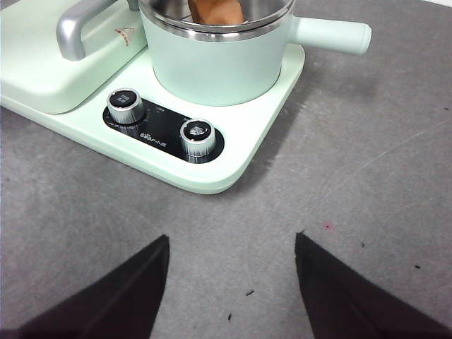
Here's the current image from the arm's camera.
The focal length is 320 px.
Could you tell me the side and height adjustment to line the gripper up with the lid at (46,82) (m)? Round it. Use signs: + is right and up.
(-0.18, 0.04)
How far in front of the end effector tip, along its axis, is the lid at (46,82) (m)? Round it.
0.22
